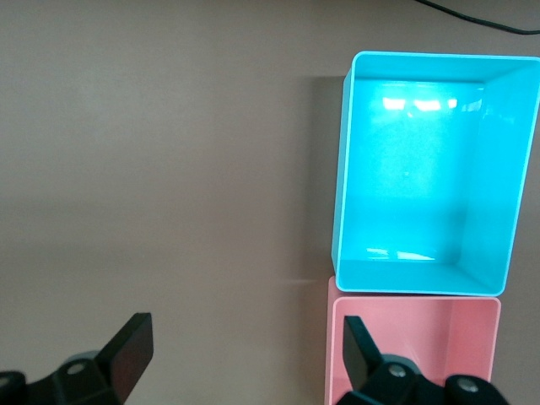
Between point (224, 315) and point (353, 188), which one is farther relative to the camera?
point (224, 315)

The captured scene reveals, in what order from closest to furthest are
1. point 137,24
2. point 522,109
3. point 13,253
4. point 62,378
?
point 62,378, point 522,109, point 137,24, point 13,253

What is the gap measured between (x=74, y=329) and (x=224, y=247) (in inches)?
12.60

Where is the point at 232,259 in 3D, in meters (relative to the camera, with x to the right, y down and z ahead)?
(-0.068, 0.095, 0.557)

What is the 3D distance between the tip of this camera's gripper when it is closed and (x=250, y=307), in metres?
0.428

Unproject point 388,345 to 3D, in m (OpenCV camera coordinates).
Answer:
(0.208, 0.254, 0.581)

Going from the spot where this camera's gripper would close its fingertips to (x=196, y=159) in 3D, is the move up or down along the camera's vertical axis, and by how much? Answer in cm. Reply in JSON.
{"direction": "up", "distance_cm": 13.2}

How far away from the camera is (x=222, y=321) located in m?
0.579

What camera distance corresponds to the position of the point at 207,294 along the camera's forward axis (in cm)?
57.0

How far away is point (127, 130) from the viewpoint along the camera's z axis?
52.0cm

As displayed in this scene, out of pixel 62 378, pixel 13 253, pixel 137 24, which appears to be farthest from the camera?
pixel 13 253

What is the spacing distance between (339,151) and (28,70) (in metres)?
0.503

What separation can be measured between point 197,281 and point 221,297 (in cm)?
5.0

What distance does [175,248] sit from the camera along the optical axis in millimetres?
555

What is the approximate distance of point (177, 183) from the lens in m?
0.534

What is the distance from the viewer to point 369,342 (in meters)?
0.124

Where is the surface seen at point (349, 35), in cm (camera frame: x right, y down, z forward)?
(11.7, -25.3, 48.8)

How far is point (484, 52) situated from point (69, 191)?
2.275 ft

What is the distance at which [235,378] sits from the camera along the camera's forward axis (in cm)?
60.0

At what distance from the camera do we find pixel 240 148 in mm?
522

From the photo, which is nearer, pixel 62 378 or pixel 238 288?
pixel 62 378

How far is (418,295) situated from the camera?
1.524 feet

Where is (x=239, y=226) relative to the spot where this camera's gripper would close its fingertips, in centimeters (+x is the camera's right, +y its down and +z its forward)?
(-4.4, -2.2, 38.2)

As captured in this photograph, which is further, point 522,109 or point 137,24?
point 137,24

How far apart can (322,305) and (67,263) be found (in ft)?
1.481

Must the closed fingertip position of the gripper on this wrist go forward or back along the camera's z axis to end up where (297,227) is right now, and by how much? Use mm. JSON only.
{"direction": "forward", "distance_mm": 381}

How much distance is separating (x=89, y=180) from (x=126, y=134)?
100mm
